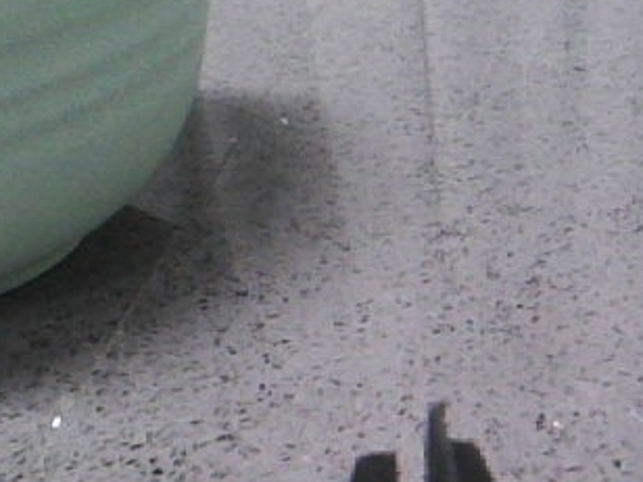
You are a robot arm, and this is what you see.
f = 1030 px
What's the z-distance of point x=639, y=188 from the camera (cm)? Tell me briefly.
30.9 cm.
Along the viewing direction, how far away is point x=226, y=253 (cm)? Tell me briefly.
It's about 30.5 cm away.
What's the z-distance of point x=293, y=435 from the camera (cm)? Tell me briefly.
Around 23.0 cm.
